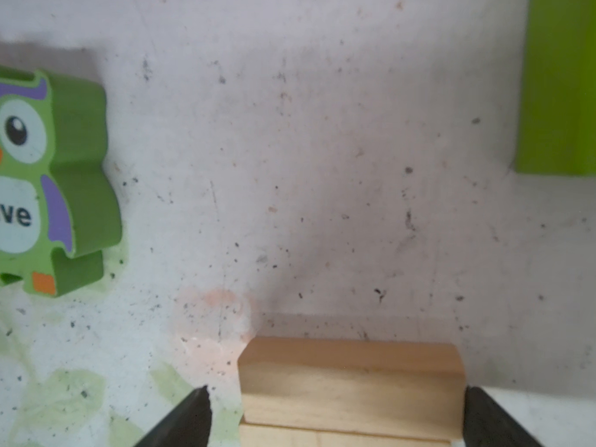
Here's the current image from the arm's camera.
[INFO] depth of the wood block tower at pixel 351,386: 91 mm.
[INFO] the surface at 435,360 to the surface at 161,183 dist: 111 mm.
[INFO] dist the surface at 83,117 to the surface at 192,109: 34 mm.
